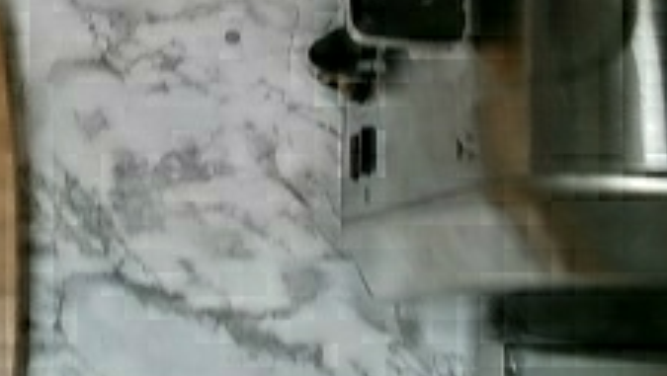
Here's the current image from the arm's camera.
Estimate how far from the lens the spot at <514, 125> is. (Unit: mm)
I'd estimate 207mm.

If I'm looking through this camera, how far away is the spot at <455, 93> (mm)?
Approximately 227mm.

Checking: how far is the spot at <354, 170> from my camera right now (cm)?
The camera is 32cm from the spot at <354, 170>.

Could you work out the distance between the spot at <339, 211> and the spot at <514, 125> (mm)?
Estimated: 159mm.

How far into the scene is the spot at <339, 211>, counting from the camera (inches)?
I'd estimate 14in.

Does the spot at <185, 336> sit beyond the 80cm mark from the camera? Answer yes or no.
No

